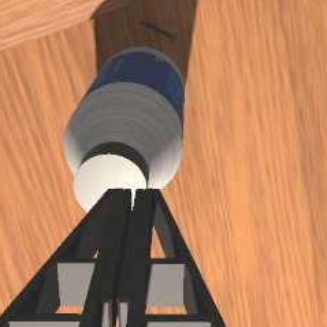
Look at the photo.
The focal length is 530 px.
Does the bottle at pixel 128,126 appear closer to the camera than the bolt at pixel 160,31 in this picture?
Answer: yes
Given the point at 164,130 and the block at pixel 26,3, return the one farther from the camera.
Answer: That's the block at pixel 26,3.
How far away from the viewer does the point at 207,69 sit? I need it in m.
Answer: Estimated at 0.336 metres.
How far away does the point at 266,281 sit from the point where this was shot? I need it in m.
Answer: Close to 0.400 metres.
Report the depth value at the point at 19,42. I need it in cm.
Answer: I'd say 29.8 centimetres.
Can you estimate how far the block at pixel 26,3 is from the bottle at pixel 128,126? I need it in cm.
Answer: About 11.1 centimetres, straight-line.
